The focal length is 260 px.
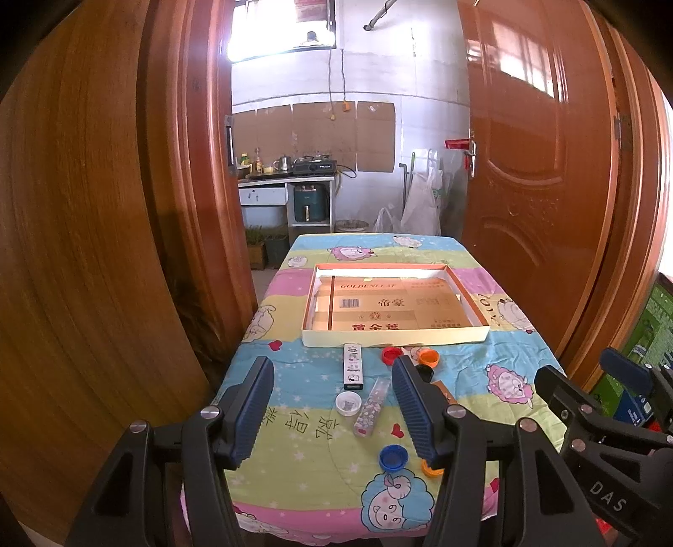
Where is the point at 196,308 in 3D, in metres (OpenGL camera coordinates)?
(-0.193, -0.020, -0.325)

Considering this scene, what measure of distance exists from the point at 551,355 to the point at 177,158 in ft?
2.078

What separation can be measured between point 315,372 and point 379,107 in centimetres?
228.3

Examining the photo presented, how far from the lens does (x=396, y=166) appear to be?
2.044 m

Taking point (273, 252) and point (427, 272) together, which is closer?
point (427, 272)

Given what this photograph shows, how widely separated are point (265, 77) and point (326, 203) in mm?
1406

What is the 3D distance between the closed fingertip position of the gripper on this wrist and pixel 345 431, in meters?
0.179

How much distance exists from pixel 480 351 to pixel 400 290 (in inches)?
8.28

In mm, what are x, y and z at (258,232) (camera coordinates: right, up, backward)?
(-652, 535, -2117)

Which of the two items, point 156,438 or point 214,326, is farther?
point 214,326

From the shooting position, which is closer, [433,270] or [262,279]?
[433,270]

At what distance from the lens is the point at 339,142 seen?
1.969 metres

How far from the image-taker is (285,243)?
2013 millimetres

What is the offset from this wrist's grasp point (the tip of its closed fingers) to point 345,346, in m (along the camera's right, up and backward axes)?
(0.017, -0.041, -0.243)

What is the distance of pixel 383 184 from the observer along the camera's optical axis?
6.904 feet

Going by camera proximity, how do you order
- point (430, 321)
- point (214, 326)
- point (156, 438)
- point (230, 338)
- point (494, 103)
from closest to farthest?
point (156, 438) → point (214, 326) → point (230, 338) → point (430, 321) → point (494, 103)

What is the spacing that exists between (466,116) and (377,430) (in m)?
2.587

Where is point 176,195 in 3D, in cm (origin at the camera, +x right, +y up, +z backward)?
(-19.0, 12.0, -25.3)

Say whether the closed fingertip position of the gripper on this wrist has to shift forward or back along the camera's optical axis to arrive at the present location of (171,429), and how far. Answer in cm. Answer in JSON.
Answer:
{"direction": "back", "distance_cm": 6.3}

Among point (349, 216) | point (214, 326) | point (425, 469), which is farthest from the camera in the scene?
point (349, 216)

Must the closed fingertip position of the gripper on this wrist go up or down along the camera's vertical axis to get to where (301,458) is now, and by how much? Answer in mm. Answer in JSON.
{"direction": "down", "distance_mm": 139}

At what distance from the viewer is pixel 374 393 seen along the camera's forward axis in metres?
0.290

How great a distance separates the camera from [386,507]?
0.182 meters

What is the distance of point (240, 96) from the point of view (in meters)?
1.751

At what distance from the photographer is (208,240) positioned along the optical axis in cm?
31.6

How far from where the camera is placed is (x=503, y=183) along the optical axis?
0.782m

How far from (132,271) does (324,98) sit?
230.7cm
